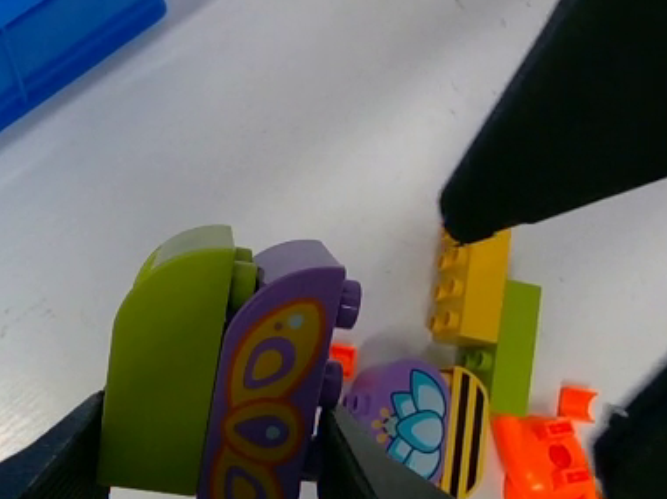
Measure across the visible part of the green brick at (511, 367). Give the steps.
Physical span ~ 6.2 cm
Edges: (506, 413), (522, 283)
Apparent span = sqrt((522 - 506)**2 + (413 - 283)**2) = 131 px
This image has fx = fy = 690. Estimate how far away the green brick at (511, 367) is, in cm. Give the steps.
Depth = focal length * physical span / apparent span = 690 * 6.2 / 131 = 32.7 cm
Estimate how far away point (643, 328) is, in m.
0.368
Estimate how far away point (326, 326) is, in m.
0.120
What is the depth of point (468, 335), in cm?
31.7
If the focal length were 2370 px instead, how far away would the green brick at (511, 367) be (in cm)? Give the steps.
Depth = focal length * physical span / apparent span = 2370 * 6.2 / 131 = 112.2 cm
